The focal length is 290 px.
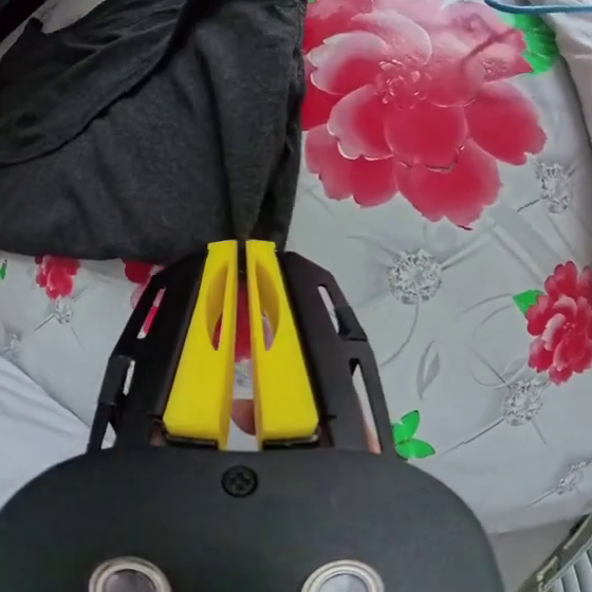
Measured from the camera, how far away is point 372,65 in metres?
0.156

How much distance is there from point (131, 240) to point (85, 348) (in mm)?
113

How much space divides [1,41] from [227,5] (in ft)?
1.735

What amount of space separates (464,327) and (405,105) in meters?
0.138

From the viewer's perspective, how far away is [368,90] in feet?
0.522

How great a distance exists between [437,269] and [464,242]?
2.3 cm

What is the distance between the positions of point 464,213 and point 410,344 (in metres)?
0.083

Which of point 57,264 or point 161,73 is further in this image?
point 57,264

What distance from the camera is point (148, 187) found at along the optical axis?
18.5 cm

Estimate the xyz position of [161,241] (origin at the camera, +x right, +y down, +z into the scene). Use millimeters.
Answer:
(-93, -37, 187)

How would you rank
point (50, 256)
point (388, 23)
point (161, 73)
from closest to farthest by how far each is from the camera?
point (388, 23)
point (161, 73)
point (50, 256)

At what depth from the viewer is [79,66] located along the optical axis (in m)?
0.177

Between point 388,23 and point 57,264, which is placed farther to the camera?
point 57,264

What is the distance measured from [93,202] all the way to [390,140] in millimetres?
224

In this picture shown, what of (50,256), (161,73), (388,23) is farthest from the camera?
(50,256)

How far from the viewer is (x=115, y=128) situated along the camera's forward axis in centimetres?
18.7

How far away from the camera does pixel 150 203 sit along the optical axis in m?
0.186

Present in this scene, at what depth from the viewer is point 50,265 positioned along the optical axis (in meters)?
0.215

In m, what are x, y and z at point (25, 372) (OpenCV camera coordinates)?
(-0.291, 0.100, 0.235)

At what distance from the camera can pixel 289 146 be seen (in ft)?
0.547

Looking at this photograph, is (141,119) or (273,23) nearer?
(273,23)

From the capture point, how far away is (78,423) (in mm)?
220

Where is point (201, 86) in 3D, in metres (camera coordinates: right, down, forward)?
(-0.064, -0.153, 0.173)
